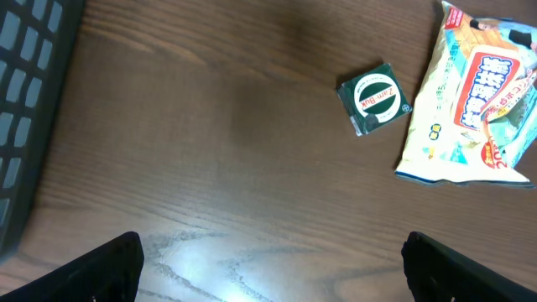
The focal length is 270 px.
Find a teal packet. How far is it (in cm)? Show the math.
Pixel: (372, 96)
Endpoints: (347, 112), (399, 86)
Span in the image = sqrt((399 - 347)**2 + (112 - 86)**2) = 58 px
Real span ~ 6.6 cm
Distance = focal length * real span / span in the image = 270 * 6.6 / 58 = 30.7 cm
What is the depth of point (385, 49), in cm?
33.8
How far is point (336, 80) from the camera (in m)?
0.33
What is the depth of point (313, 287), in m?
0.31
